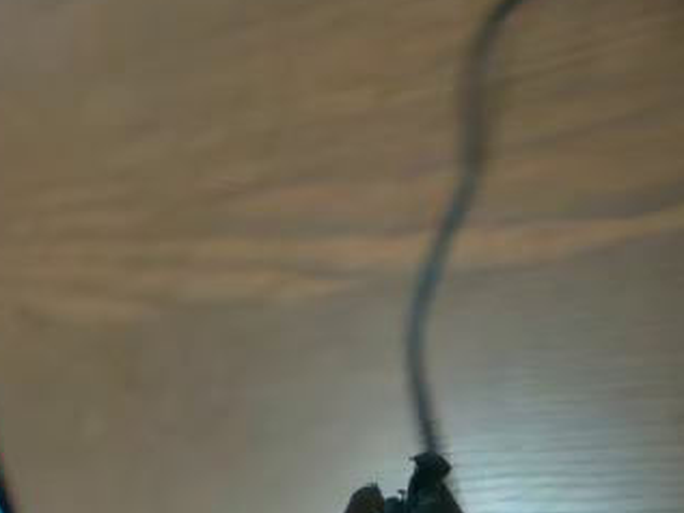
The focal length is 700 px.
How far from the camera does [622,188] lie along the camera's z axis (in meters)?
0.269

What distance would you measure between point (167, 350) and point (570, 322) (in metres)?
0.195

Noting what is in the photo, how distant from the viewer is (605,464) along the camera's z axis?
0.270m

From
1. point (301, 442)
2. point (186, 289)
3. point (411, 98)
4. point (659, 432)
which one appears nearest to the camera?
point (659, 432)

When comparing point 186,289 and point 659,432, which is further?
point 186,289

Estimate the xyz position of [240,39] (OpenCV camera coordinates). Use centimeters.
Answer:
(-4.7, -10.2, 33.6)

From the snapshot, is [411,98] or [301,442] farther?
[301,442]

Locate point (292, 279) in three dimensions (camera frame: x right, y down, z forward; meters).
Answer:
(-0.022, 0.011, 0.325)

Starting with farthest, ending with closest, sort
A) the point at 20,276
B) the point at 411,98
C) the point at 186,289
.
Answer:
the point at 20,276 → the point at 186,289 → the point at 411,98

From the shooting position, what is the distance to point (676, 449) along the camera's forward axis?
0.260 m

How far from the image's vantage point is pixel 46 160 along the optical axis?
1.253 feet

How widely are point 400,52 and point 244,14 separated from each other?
0.081 metres

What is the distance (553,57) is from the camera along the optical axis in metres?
0.280

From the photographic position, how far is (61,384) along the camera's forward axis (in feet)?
1.243

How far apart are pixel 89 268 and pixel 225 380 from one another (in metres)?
0.098

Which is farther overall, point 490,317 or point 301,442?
point 301,442

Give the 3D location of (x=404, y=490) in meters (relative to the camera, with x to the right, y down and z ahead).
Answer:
(0.028, 0.102, 0.301)

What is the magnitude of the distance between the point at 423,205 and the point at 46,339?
22.1cm

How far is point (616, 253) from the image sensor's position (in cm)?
27.0

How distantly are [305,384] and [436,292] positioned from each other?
7.6 centimetres

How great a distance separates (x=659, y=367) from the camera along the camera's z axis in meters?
0.263

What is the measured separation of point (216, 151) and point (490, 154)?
0.132 metres

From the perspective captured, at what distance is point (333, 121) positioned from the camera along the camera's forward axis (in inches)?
12.49
